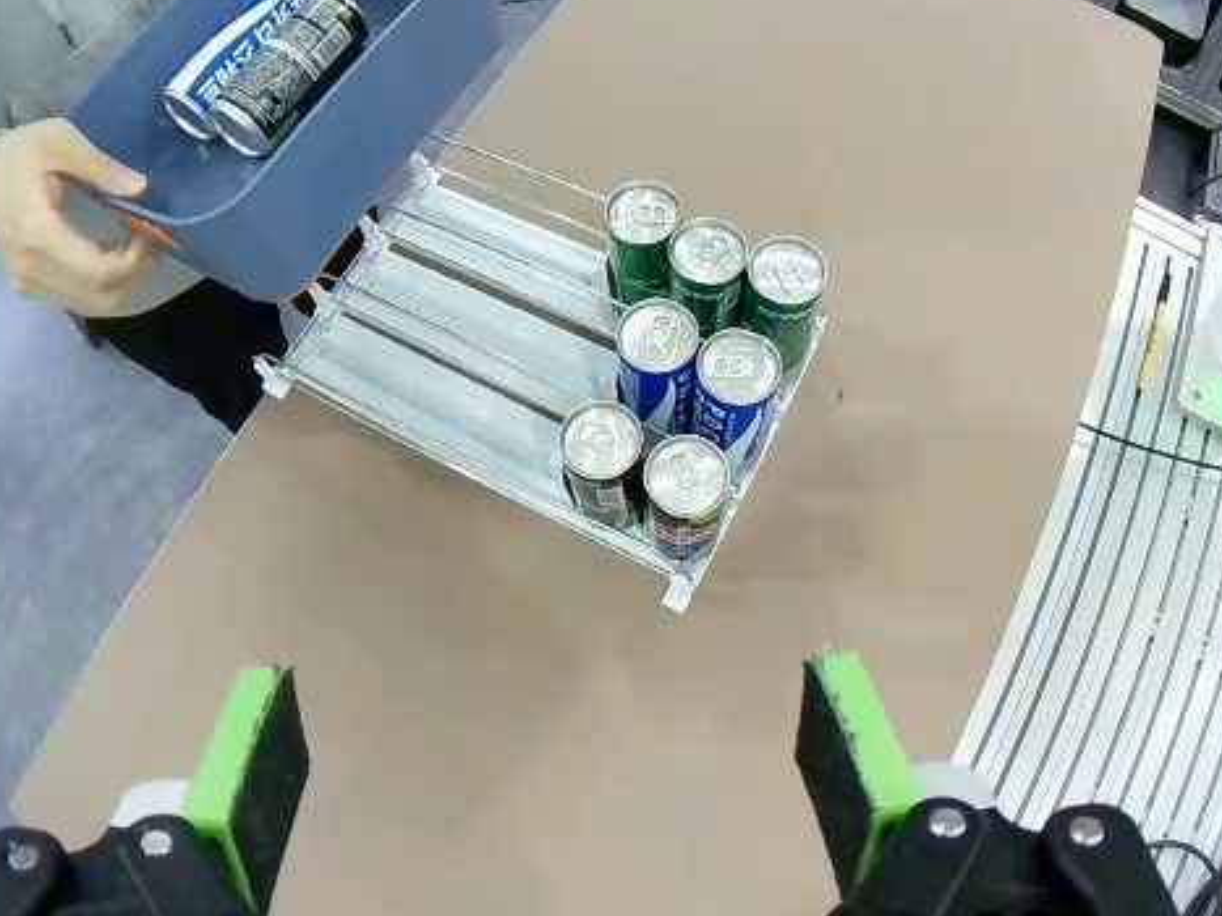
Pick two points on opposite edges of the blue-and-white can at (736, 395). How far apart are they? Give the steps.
Physical size: about 4.7 cm
Edge pixels: (698, 383), (770, 407)
Apparent size = sqrt((770 - 698)^2 + (407 - 383)^2) = 76 px
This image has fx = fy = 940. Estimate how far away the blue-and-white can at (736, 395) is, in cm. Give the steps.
Distance from the camera = focal length * physical size / apparent size = 940 * 4.7 / 76 = 58.1 cm
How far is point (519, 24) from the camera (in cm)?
213.3
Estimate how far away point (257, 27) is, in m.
0.564
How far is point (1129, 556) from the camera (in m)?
0.745
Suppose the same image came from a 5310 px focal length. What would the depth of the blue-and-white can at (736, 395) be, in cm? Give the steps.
Distance from the camera = focal length * physical size / apparent size = 5310 * 4.7 / 76 = 328.4 cm
